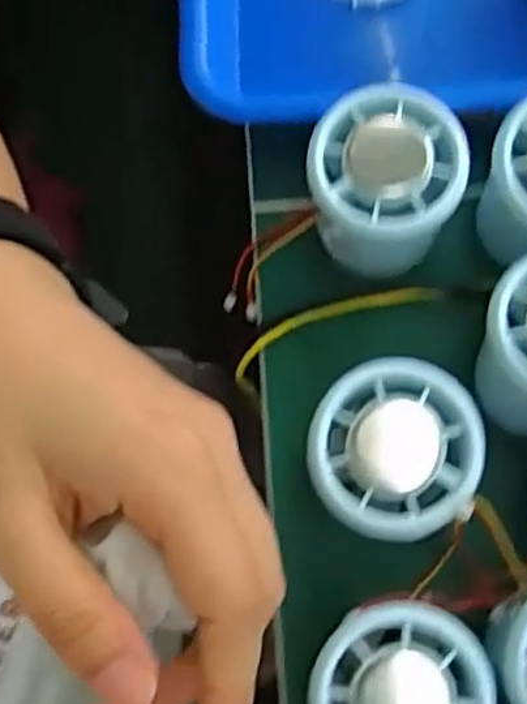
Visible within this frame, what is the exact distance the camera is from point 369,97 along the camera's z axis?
0.972 feet

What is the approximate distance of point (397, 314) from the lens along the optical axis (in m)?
0.34

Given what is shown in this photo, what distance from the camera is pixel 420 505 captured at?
0.862 feet

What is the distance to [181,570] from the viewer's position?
0.20m

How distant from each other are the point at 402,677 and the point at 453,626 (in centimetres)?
2.3

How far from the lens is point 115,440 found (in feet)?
0.66

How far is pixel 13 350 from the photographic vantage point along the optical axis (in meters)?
0.21

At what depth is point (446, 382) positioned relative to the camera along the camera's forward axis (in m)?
0.27

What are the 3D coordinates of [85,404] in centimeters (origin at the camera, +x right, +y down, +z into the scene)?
(-4.4, 1.4, 20.5)

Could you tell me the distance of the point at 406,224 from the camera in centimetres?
28.8

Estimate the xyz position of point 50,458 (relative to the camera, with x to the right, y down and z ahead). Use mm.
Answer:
(-53, 27, 204)

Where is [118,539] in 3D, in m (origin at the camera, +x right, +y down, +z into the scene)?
(-0.037, 0.049, 0.211)

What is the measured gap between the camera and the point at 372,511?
26.3cm
